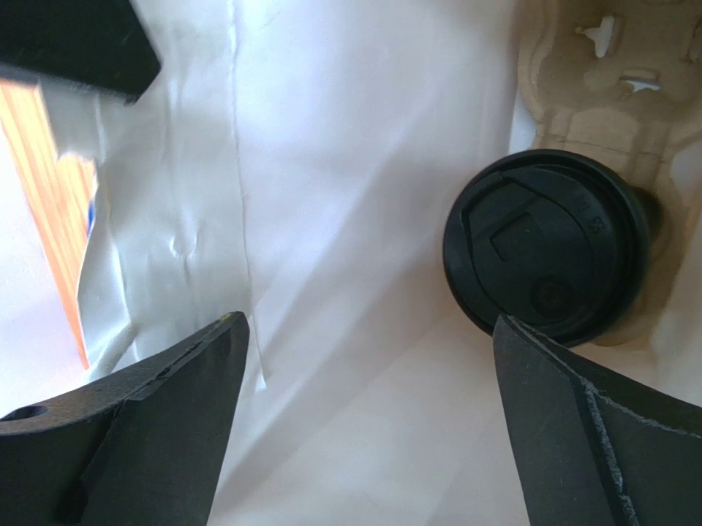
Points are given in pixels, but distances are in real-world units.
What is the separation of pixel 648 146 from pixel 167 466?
0.23 meters

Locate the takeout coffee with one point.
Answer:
(547, 247)

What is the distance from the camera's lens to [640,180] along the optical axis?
217 millimetres

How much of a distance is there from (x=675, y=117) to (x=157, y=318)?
230mm

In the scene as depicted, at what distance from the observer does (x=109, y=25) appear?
0.09 metres

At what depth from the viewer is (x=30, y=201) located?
1.899 ft

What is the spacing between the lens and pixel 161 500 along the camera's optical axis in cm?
9.1

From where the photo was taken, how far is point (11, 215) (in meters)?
0.57

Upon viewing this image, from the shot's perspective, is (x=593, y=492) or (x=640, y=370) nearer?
(x=593, y=492)

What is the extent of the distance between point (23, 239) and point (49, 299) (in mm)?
82

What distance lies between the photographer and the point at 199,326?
0.14m

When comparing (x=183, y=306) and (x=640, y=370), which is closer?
(x=183, y=306)

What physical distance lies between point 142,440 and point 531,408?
0.277 ft

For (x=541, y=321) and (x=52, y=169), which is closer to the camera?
(x=541, y=321)

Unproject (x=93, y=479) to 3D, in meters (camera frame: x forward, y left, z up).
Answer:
(0.069, 0.037, -0.031)

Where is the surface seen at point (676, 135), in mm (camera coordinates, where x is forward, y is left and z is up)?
(208, -148, 58)

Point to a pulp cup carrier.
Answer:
(646,66)

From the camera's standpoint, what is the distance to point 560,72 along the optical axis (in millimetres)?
235

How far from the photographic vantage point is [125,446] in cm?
7.7
